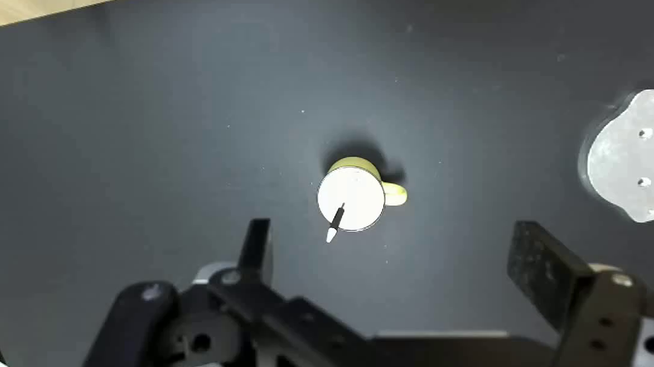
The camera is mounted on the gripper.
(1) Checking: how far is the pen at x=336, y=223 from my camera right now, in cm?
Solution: About 62.1 cm.
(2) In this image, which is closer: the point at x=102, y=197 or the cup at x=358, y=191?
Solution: The cup at x=358, y=191.
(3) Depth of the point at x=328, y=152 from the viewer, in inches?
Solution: About 27.2 in.
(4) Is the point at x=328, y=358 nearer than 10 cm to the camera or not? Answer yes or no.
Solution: Yes.
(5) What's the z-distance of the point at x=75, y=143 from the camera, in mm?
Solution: About 726 mm.
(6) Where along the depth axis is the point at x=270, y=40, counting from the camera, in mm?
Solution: About 652 mm.
